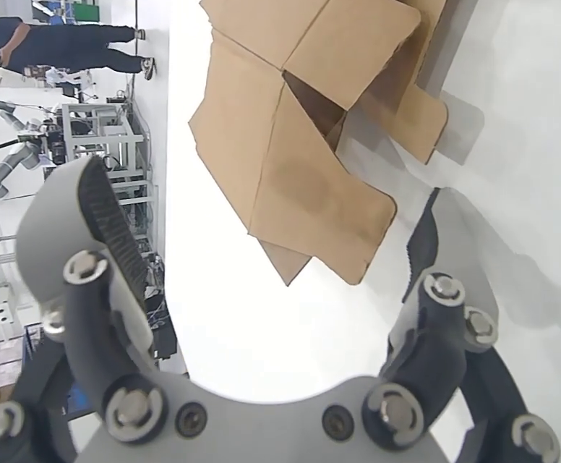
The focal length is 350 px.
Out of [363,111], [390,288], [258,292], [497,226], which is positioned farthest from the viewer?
[258,292]

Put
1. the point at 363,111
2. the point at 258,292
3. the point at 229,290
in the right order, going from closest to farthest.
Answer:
the point at 363,111 → the point at 258,292 → the point at 229,290

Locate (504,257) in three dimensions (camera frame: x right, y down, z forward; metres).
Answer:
(0.072, 0.008, 0.114)

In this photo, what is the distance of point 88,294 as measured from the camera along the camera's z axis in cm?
7.8

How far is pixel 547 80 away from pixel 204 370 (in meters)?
0.471

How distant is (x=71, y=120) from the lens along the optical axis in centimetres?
360.1

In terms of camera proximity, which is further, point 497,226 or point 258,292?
point 258,292

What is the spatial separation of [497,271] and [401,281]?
0.042 meters

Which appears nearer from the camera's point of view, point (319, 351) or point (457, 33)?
point (457, 33)

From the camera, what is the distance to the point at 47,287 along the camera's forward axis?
0.266 ft

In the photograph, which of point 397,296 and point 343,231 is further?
point 397,296

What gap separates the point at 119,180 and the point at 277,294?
4159 mm

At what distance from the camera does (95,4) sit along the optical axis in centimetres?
533.5

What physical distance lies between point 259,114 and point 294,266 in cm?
6.6

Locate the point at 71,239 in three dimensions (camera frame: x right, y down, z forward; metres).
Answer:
(-0.054, 0.002, 0.087)

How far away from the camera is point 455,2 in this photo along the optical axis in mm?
103

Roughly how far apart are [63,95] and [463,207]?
20.241 feet

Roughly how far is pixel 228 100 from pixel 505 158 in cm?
12.1

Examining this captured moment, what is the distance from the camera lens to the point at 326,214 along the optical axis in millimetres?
127

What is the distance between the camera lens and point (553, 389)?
10.9 centimetres

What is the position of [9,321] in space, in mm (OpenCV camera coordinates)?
(-4152, 1403, 5182)

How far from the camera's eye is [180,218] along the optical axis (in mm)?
460

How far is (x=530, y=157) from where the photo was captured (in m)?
0.100
